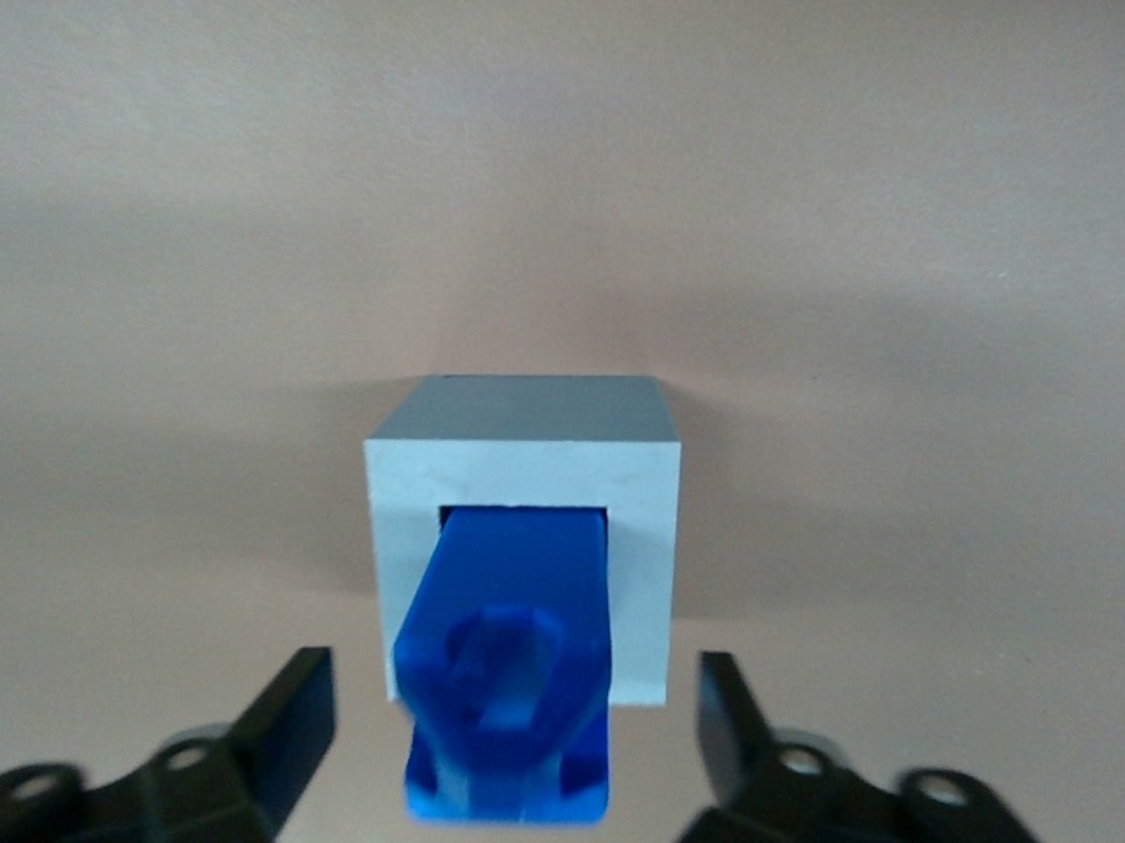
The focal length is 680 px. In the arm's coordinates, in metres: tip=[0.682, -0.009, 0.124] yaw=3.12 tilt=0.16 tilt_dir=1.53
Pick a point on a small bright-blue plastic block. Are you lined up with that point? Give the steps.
Small bright-blue plastic block: at (501, 645)
Going straight down, the gripper lands at: (528, 654)
Error right in the picture ≈ -0.005 m
Error up in the picture ≈ 0.005 m
Picture right, in the arm's axes = (cos(yaw), sin(yaw)) = (cos(3.12), sin(3.12)) = (-1.000, 0.022)
Picture up, in the arm's axes = (-sin(yaw), cos(yaw)) = (-0.022, -1.000)
Move = error right * picture right + error up * picture up = -0.005 * (-1.000, 0.022) + 0.005 * (-0.022, -1.000) = (0.005, -0.005) m
Target = tip + move = (0.682, -0.009) + (0.005, -0.005) = (0.687, -0.014) m
Length of the move = sqrt(0.005^2 + (-0.005)^2) = 0.007 m
Lined up (within 0.02 m)? 0.007 < 0.02, so yes
